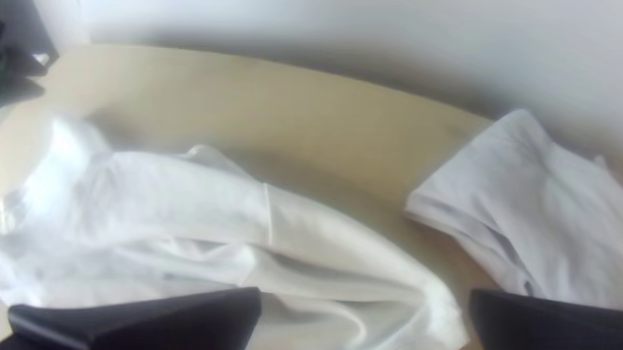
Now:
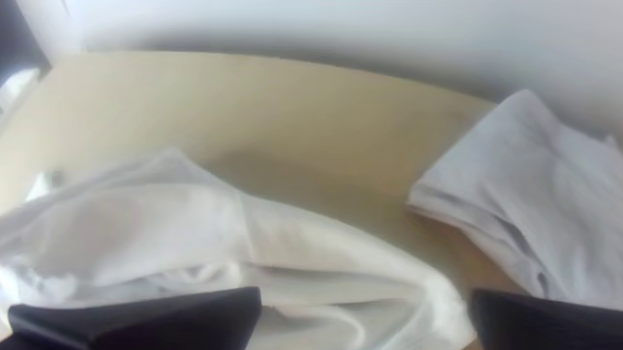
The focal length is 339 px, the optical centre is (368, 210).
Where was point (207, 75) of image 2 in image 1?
[214, 75]
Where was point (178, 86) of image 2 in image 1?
[185, 83]
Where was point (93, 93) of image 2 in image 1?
[98, 84]
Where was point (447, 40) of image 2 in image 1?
[448, 55]
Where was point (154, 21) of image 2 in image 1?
[160, 16]
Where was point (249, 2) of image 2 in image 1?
[257, 5]
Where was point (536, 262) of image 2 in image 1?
[524, 271]
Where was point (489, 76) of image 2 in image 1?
[486, 92]
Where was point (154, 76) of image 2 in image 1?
[161, 72]
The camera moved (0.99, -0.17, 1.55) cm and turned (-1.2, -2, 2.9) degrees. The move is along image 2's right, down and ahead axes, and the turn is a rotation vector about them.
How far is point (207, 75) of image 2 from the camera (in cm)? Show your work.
Same point in image 1: (214, 75)
Lens distortion: too large to triangulate
Depth by eye ~ 39.2 cm
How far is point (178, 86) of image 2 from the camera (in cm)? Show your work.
Same point in image 1: (185, 83)
Lens distortion: too large to triangulate
Depth by eye ~ 38.4 cm
